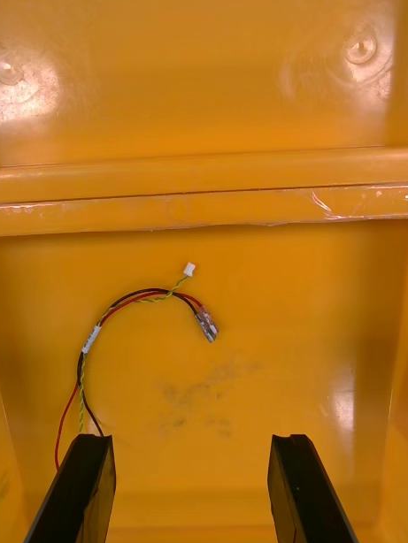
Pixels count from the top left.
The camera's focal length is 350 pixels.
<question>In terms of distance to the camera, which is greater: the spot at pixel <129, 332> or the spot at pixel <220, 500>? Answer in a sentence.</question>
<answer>The spot at pixel <220, 500> is deeper.</answer>
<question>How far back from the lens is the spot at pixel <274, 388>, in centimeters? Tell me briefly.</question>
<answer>Roughly 26.3cm.</answer>
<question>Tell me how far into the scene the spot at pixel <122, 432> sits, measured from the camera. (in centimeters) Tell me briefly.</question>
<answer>Estimated at 27.1cm.</answer>
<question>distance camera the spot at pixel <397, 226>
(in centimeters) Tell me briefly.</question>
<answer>23.4cm from the camera.</answer>
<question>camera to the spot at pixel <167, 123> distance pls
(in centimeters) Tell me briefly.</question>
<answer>Somewhere near 21.3cm.</answer>
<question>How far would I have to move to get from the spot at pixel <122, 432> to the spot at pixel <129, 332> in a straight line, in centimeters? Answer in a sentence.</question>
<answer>That's roughly 8.8cm.</answer>
